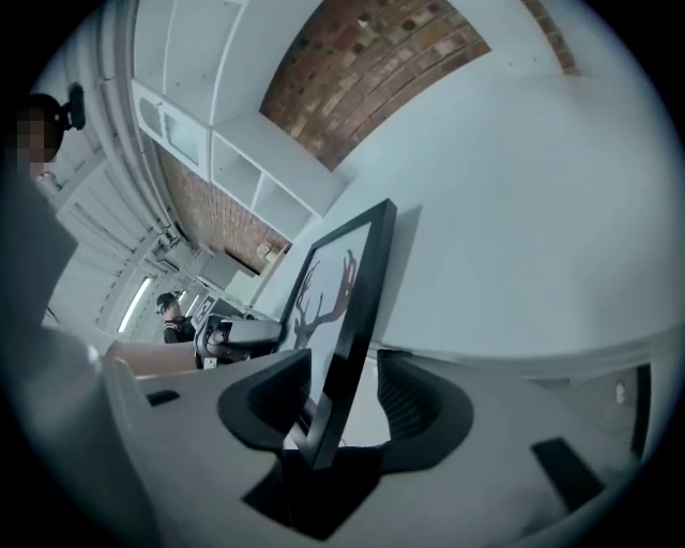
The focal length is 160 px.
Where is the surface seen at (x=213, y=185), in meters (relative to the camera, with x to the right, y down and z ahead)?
(-1.110, -0.724, 1.064)

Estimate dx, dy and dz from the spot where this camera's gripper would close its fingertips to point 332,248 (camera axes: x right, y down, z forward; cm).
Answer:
(-0.4, -7.4, 5.1)

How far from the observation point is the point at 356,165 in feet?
1.831

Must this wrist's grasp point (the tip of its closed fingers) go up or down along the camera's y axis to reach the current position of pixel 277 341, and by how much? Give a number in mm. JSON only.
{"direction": "down", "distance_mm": 35}

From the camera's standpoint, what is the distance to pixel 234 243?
194.3 centimetres

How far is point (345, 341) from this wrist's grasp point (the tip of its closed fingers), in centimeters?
1.4

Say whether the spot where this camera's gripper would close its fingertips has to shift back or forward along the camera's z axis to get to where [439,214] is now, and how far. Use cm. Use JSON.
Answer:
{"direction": "forward", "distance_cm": 2.3}

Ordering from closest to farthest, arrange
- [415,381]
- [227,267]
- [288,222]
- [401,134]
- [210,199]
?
1. [415,381]
2. [401,134]
3. [288,222]
4. [210,199]
5. [227,267]

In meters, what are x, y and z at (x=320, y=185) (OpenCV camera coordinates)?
(-0.088, -0.322, 0.569)

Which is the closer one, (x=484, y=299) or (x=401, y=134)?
(x=484, y=299)

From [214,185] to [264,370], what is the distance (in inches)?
64.48

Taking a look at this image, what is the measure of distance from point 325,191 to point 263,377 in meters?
0.631

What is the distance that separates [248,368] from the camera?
61 millimetres

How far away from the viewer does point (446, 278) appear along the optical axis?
0.313ft

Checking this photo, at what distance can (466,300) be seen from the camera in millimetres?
79

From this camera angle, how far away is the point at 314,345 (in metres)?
0.116

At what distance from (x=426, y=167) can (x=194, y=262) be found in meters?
3.874

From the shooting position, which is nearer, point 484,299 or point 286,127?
point 484,299

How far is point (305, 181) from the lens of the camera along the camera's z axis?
53.1 centimetres

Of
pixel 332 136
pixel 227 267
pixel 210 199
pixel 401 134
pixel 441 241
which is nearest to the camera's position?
pixel 441 241

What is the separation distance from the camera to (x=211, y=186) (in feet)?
3.548

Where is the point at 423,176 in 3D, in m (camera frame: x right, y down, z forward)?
(0.105, -0.125, 0.184)

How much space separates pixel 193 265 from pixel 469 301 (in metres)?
3.897

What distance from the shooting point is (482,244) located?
0.086 m

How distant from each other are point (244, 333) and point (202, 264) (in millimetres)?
3667

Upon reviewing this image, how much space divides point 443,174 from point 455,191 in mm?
43

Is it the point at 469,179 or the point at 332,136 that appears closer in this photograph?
the point at 469,179
